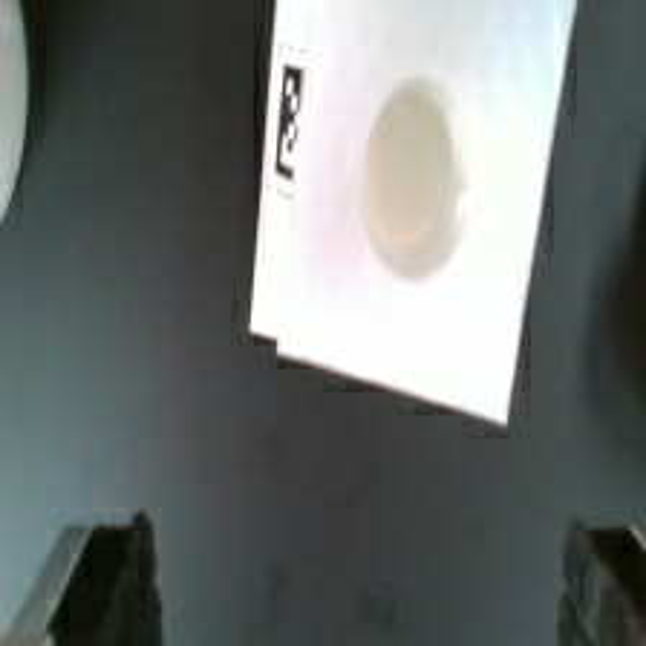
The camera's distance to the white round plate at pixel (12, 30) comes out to 16 cm.
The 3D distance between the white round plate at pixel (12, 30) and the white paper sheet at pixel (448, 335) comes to 16 cm.
